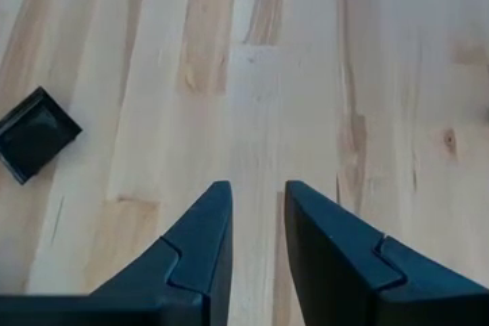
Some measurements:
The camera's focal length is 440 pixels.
the glossy black square mini plate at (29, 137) lateral displacement relative to the gripper (m): left by 0.172
axial distance tip to the glossy black square mini plate (m): 0.235
